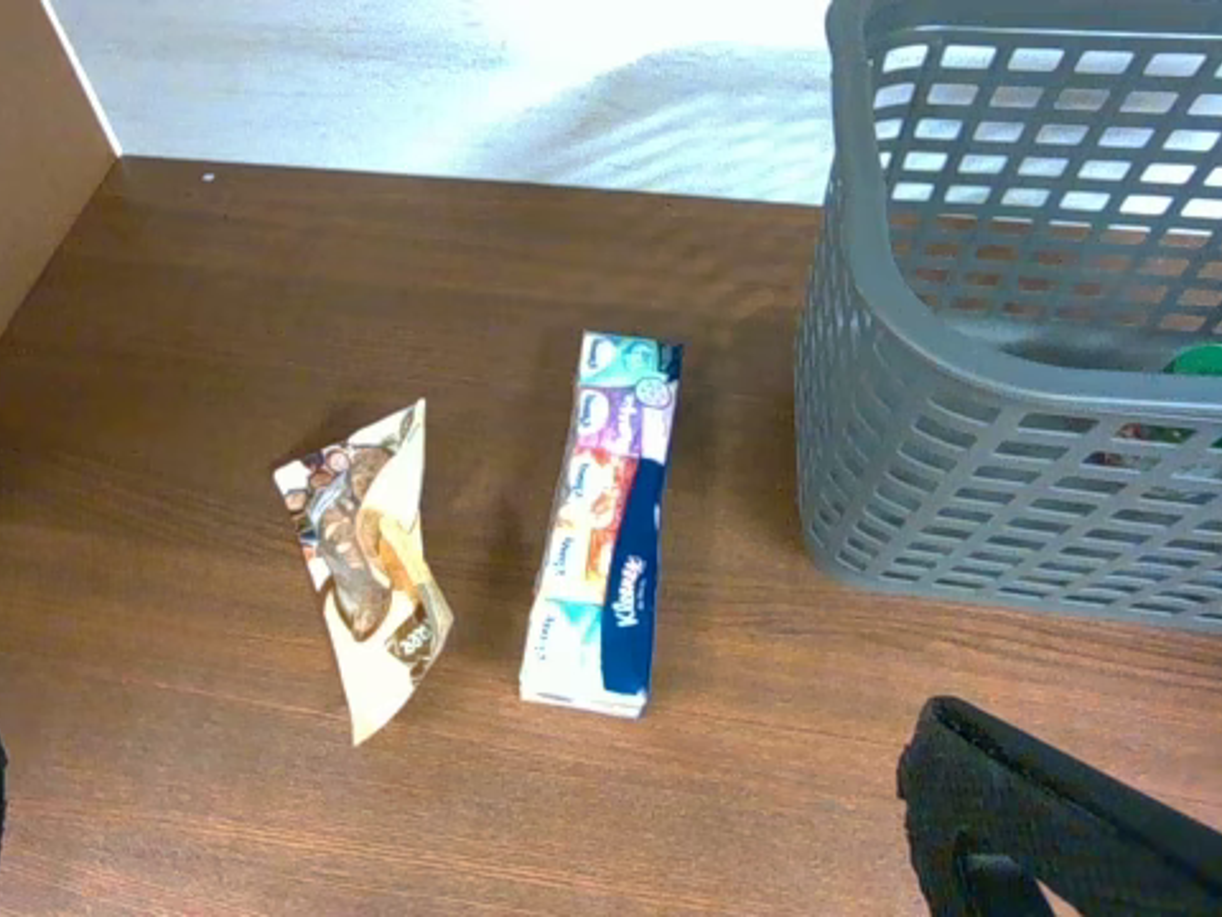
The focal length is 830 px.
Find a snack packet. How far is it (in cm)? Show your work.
Pixel: (350, 487)
Opposite edges: (348, 438), (421, 679)
Apparent span = sqrt((421 - 348)**2 + (679 - 438)**2) = 252 px
Physical span ~ 17.2 cm
Distance from the camera = focal length * physical span / apparent span = 830 * 17.2 / 252 = 56.7 cm
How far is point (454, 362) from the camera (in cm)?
67.1
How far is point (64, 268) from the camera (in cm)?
75.8
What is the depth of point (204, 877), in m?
0.48
